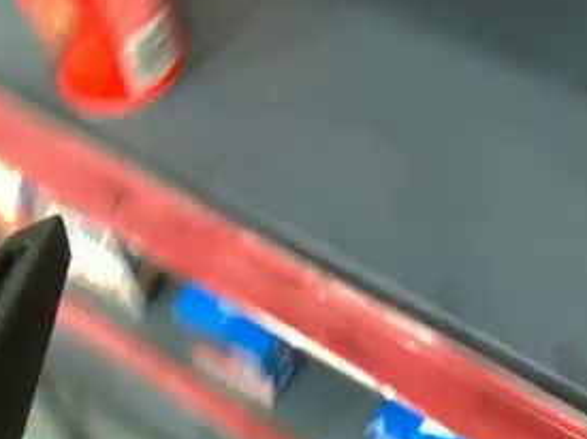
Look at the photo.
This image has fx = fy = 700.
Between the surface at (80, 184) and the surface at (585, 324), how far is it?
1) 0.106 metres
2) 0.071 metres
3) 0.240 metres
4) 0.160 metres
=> 3)
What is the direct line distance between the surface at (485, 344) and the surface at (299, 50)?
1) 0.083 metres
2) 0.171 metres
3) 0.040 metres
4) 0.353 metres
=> 2)
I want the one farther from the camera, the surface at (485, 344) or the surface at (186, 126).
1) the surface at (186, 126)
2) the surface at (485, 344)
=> 1)
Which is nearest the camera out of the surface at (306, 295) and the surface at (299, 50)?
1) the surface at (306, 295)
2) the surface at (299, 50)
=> 1)
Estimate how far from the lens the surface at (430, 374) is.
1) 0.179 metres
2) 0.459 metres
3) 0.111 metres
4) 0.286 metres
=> 4)
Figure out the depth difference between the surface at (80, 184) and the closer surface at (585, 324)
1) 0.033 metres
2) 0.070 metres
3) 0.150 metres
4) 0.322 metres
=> 2)
